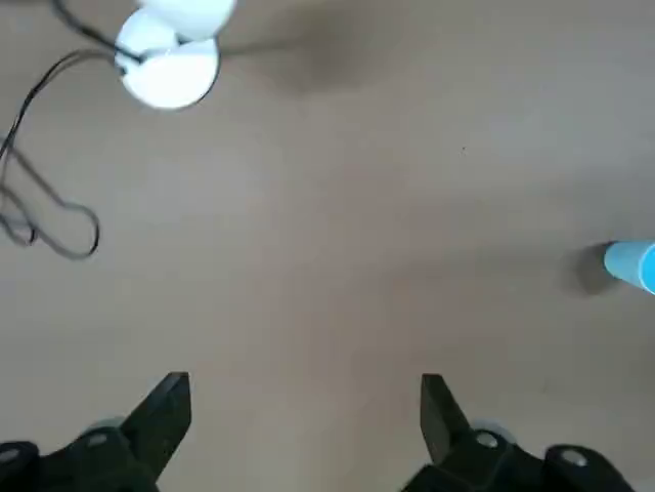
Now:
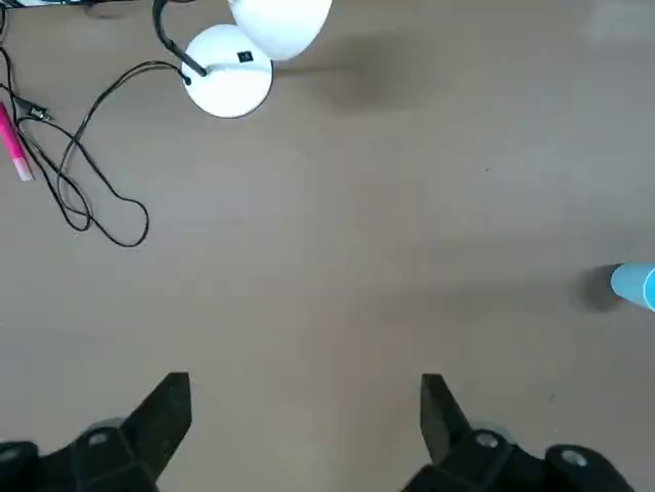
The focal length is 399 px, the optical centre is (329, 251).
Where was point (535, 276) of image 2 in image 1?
[522, 260]
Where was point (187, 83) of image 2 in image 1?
[123, 74]
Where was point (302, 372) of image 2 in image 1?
[277, 378]
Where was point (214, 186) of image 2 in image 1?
[165, 185]
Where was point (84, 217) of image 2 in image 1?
[27, 229]
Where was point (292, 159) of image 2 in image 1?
[247, 150]
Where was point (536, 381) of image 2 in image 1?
[528, 372]
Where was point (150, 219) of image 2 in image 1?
[101, 226]
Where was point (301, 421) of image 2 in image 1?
[280, 429]
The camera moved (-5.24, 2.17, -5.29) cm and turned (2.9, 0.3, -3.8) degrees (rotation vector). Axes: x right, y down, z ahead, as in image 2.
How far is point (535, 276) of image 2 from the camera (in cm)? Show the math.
Same point in image 1: (522, 260)
Lens distortion: small
Without the rotation = (522, 260) rotated by (-2.9, -0.3, 3.8) degrees = (518, 293)
Disparity in x = 518 - 535 = -17 px
Pixels from centre = 518 - 329 = 189 px
Depth = (focal length · move right - pixels from centre · move ahead) / disparity = (399 · (-5.24) - 189 · (-5.29)) / (-17) = (-2090.76 - (-999.81)) / (-17) = -1090.95 / (-17) = 64.2 cm
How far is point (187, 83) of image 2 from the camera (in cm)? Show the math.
Same point in image 1: (123, 74)
Lens distortion: small
Without the rotation = (123, 74) rotated by (-2.9, -0.3, 3.8) degrees = (136, 84)
Disparity in x = 136 - 187 = -51 px
Pixels from centre = 136 - 329 = -193 px
Depth = (focal length · move right - pixels from centre · move ahead) / disparity = (399 · (-5.24) - (-193) · (-5.29)) / (-51) = (-2090.76 - 1020.97) / (-51) = -3111.73 / (-51) = 61.0 cm
